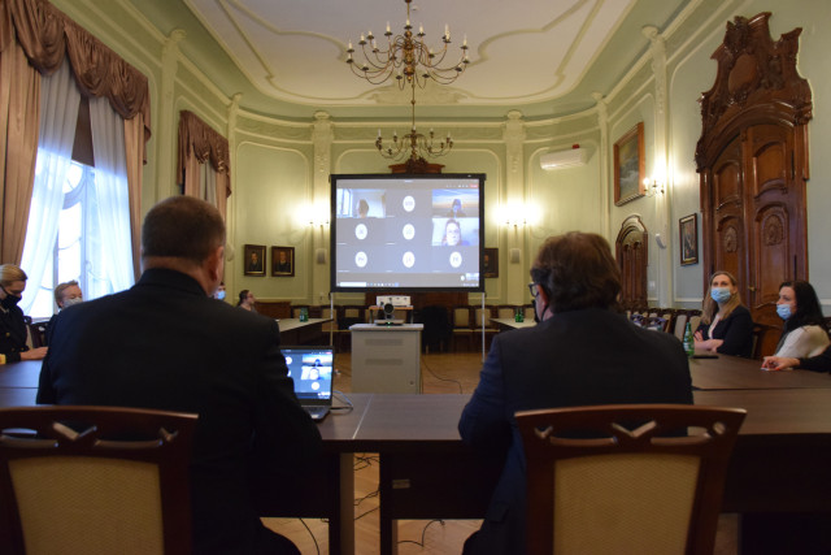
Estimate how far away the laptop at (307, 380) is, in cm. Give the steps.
Endpoints: (317, 347), (317, 421)
Actual span ≈ 26.4 cm
Apparent span = 421 − 347 = 74 px
Focal length ≈ 500 px
Distance = focal length × actual span / apparent span = 500 × 26.4 / 74 = 178.4 cm
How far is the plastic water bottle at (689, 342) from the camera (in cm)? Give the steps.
Endpoints: (687, 322), (689, 357)
Actual span ≈ 21.9 cm
Apparent span = √((689 − 687)² + (357 − 322)²) = 35 px
Distance = focal length × actual span / apparent span = 500 × 21.9 / 35 = 312.9 cm
